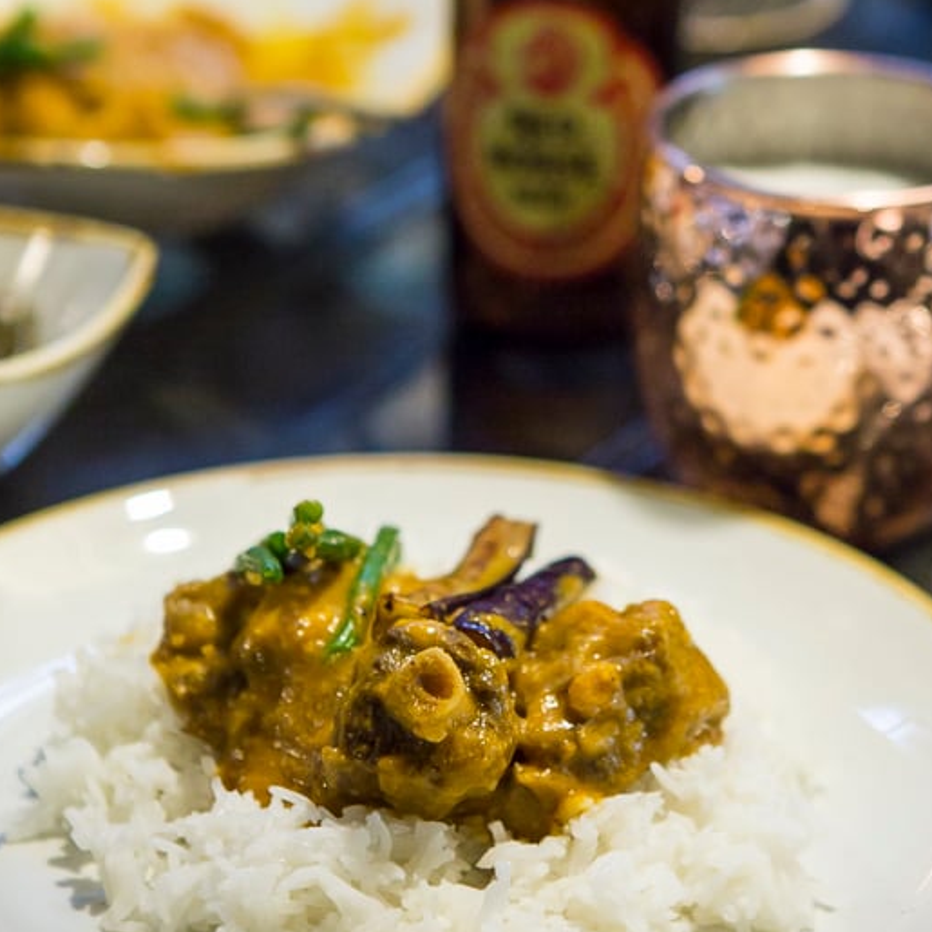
Give an estimate of the overall length of the curry dish near (431, 679). Use m. Just the number.
0.114
Need to know the nearer one: the white rice or the copper mug near (851, 288).
white rice
Determine the distance from the copper mug near (851, 288) to the white rice near (408, 871). Use m. Just the number.
0.193
